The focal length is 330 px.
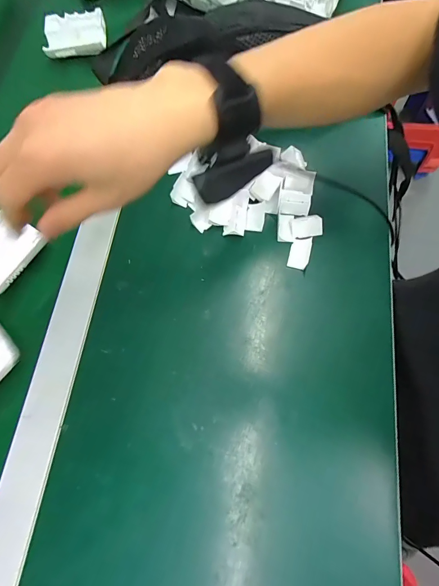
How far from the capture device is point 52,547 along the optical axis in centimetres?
27.8

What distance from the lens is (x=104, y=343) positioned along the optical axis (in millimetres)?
332

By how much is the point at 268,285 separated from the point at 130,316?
0.143 m

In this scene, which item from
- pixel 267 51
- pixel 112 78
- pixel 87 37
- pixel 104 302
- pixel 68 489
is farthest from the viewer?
pixel 87 37

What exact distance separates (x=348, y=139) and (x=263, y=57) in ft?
0.702

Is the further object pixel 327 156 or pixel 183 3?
pixel 183 3

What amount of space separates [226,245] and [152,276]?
0.086 meters

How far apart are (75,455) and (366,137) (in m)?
0.457

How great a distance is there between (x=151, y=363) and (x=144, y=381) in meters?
0.018

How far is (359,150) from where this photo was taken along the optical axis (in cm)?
40.3

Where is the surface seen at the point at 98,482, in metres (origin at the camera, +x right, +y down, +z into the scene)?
(-0.105, 0.165, 0.294)

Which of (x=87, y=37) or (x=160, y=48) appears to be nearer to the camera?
(x=160, y=48)

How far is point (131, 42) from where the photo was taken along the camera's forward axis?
0.377m

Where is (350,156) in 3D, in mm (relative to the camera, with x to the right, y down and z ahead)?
(165, -171, 412)

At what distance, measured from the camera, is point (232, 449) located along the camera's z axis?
11.66 inches

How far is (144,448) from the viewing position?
0.300 meters

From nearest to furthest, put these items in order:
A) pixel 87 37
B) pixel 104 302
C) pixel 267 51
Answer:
pixel 267 51 → pixel 104 302 → pixel 87 37

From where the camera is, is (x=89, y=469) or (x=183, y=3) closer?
(x=89, y=469)

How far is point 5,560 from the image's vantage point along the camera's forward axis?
11.24 inches

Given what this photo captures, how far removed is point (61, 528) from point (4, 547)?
0.055m

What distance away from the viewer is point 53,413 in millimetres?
314

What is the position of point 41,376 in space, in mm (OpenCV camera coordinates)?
(-172, 81, 327)

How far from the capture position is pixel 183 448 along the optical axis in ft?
0.980
